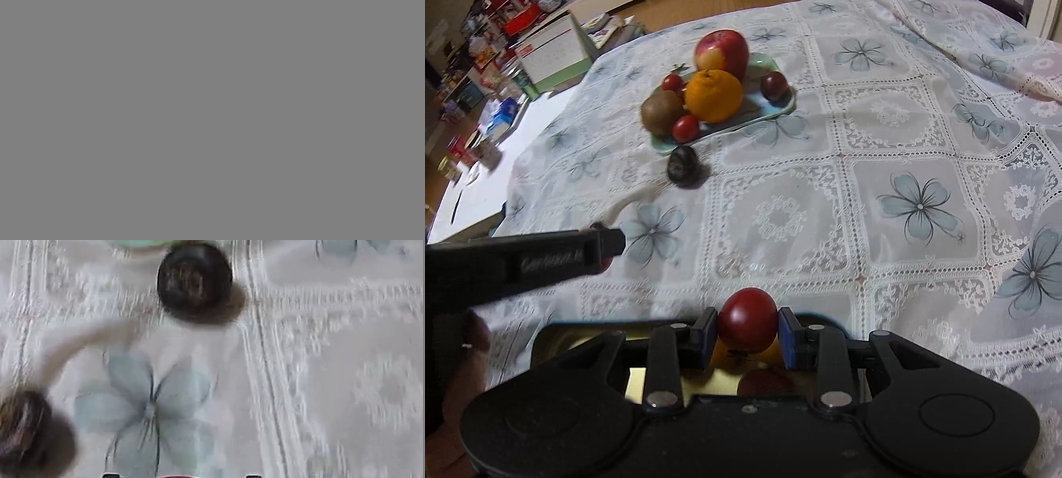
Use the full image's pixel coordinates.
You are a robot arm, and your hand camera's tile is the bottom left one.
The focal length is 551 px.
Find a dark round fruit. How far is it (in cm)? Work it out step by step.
Location: (193, 281)
Edges: (193, 319), (196, 241)
Span in the image = sqrt((196 - 193)^2 + (319 - 241)^2) = 78 px
Actual span: about 4.3 cm
Distance from the camera = focal length * actual span / span in the image = 551 * 4.3 / 78 = 30.4 cm
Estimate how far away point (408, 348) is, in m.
0.301
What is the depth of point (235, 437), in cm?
27.9
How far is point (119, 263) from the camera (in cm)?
32.0
